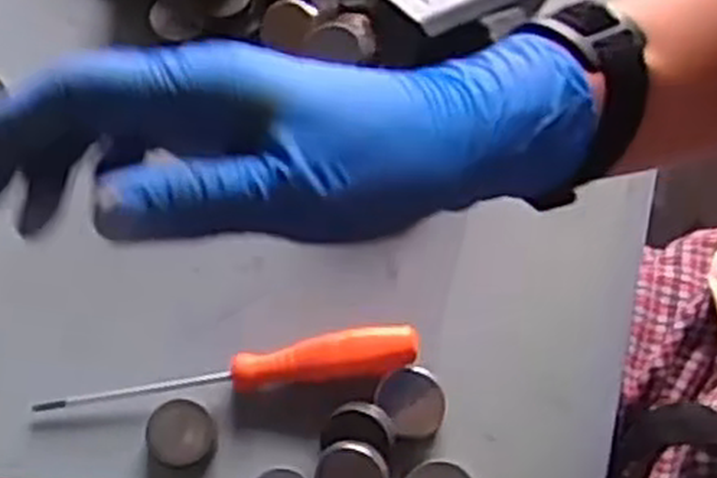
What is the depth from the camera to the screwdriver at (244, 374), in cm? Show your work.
Opposite edges: (36, 403), (414, 362)
Physical size parallel to the image plane ≈ 18.5 cm
Size in the image = √((414 − 36)² + (403 − 362)²) = 380 px
Focal length ≈ 970 px
Distance from the camera = focal length × physical size ÷ size in the image = 970 × 18.5 ÷ 380 = 47.2 cm
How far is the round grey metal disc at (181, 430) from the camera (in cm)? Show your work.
Opposite edges: (144, 434), (217, 434)
Physical size parallel to the image plane ≈ 3.5 cm
Size in the image = 217 − 144 = 73 px
Distance from the camera = focal length × physical size ÷ size in the image = 970 × 3.5 ÷ 73 = 46.5 cm
